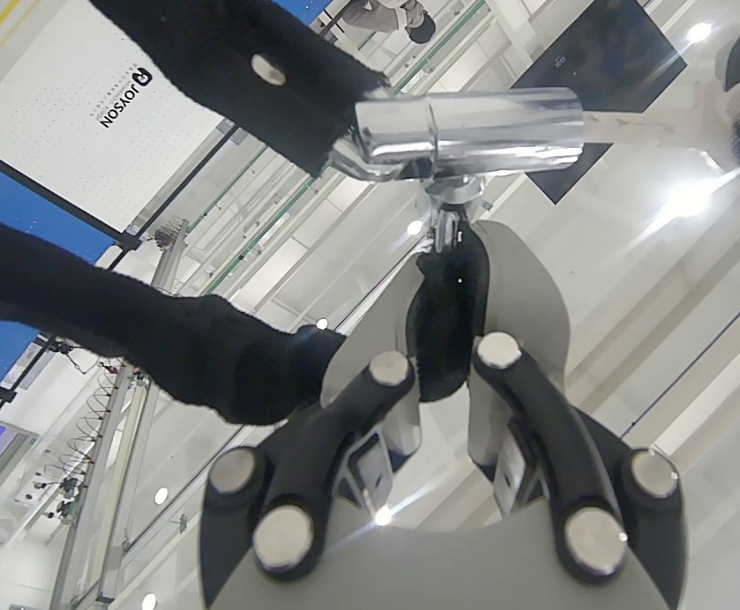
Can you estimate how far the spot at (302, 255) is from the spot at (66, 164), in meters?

Approximately 3.37m.

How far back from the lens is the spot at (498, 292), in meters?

Approximately 0.10m.

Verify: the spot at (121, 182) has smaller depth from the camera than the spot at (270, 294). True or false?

True.

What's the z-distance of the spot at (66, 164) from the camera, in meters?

Approximately 2.70m.

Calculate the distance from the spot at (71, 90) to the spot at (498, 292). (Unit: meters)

Approximately 3.22m.

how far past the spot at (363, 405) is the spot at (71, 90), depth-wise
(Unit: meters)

Approximately 2.42m.

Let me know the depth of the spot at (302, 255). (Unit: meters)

Approximately 5.92m.

